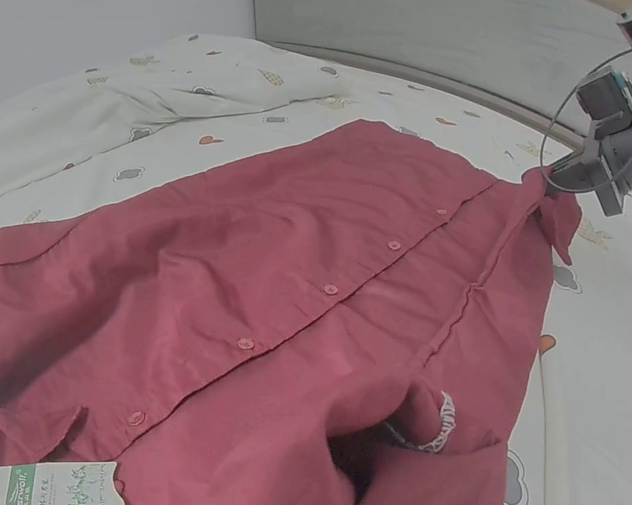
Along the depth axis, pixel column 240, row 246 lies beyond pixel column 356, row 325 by 6.0cm.
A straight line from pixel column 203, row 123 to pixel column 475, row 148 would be 47.1cm long.
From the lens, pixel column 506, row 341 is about 25.4cm away.
